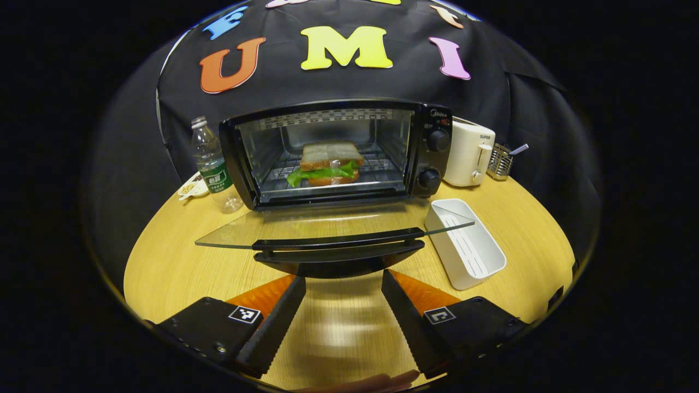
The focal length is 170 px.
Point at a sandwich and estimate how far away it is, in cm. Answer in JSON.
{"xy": [331, 159], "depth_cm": 25.3}
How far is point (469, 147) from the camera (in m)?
0.26
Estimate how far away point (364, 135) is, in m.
0.42
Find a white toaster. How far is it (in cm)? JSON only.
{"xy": [472, 137], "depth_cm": 24.3}
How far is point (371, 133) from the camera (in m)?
0.42
